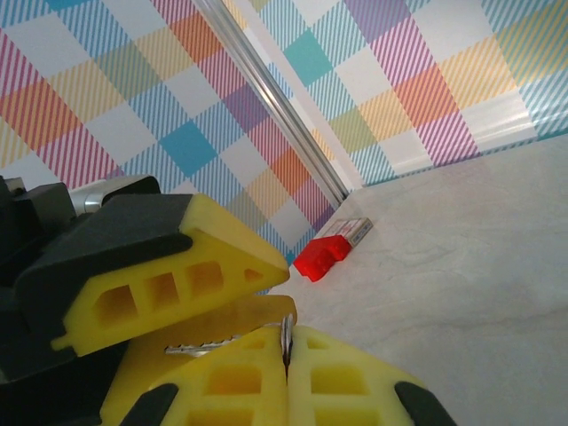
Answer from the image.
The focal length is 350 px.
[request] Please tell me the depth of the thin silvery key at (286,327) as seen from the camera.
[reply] 8.6 centimeters
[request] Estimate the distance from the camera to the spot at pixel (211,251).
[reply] 9.2 centimeters
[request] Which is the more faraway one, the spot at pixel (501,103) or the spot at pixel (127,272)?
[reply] The spot at pixel (501,103)
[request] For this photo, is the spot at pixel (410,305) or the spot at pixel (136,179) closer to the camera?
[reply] The spot at pixel (136,179)
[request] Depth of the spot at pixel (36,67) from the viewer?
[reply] 55.6 centimeters
